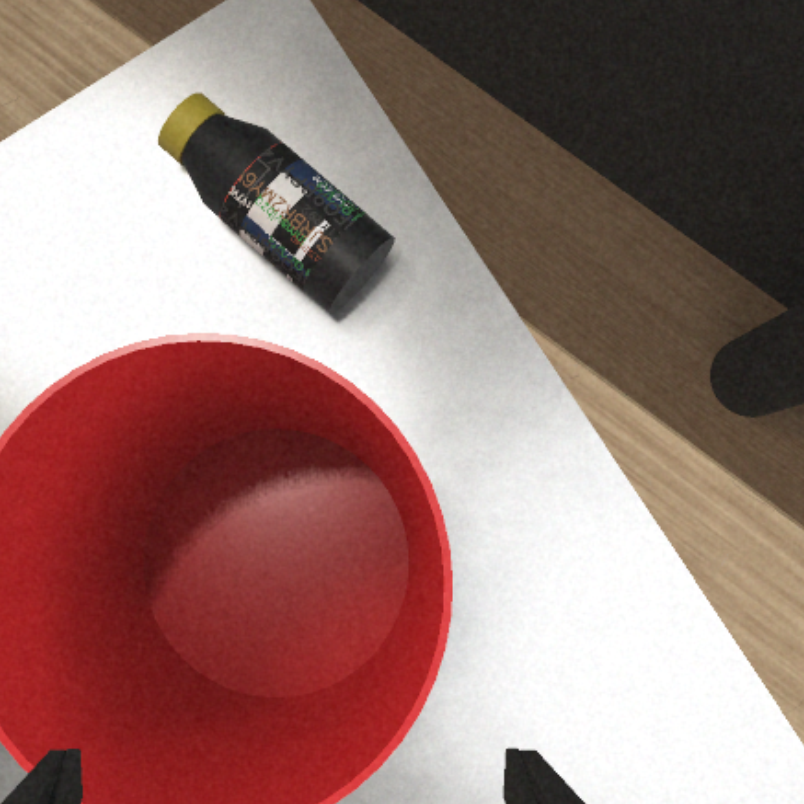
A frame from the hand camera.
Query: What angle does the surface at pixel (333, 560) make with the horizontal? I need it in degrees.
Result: 0 degrees
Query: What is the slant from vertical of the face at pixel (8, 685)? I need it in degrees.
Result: 0 degrees
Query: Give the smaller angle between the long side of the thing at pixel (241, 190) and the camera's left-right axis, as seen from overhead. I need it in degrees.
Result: 41 degrees
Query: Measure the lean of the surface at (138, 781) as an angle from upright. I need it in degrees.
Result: 0 degrees
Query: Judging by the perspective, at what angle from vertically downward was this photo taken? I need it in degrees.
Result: 6 degrees
